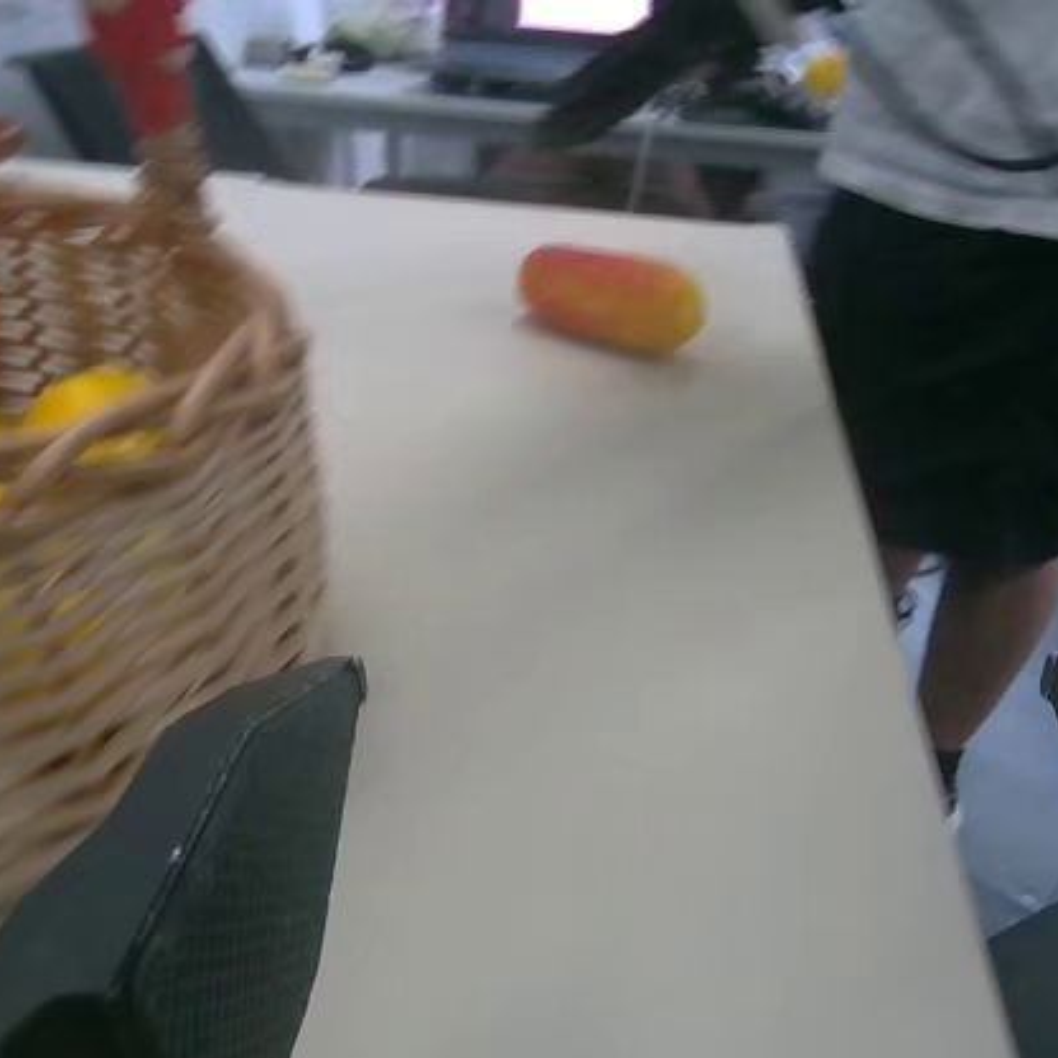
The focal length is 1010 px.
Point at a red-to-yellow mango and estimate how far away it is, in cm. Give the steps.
Location: (634, 303)
Opposite edges: (519, 284), (703, 315)
Apparent size = √((703 - 519)² + (315 - 284)²) = 187 px
Physical size ≈ 10.1 cm
Distance from the camera = focal length · physical size / apparent size = 1010 · 10.1 / 187 = 54.6 cm
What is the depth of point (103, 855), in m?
0.063
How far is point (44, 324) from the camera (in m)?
0.301
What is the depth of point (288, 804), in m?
0.079
